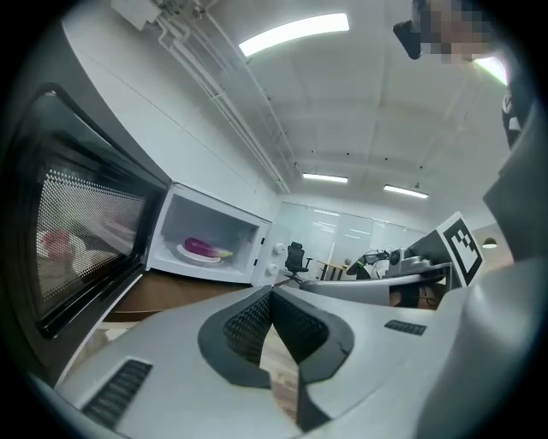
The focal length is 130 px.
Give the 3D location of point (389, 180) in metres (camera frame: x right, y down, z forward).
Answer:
(3.764, -1.251, 3.310)

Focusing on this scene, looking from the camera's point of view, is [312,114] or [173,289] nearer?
[173,289]

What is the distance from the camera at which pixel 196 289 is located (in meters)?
0.289

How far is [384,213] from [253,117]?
179.86 inches

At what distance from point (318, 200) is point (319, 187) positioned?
0.504m

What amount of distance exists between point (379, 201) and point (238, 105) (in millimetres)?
4708

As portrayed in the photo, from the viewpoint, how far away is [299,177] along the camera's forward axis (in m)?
4.652

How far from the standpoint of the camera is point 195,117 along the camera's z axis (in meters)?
1.756

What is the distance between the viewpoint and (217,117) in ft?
6.922

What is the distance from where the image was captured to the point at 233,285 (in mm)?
398

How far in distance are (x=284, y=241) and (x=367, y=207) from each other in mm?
4308

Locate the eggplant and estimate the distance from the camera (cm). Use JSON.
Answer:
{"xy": [201, 248], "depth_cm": 39.0}

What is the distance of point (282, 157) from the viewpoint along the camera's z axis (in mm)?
3600

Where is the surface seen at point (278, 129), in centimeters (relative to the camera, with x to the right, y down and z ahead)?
(12.0, -223.8, 288.3)

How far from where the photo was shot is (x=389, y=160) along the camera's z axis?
274.8 cm

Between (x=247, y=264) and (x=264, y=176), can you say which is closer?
(x=247, y=264)

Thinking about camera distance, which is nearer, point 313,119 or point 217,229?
point 217,229

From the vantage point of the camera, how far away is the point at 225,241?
24.58 inches
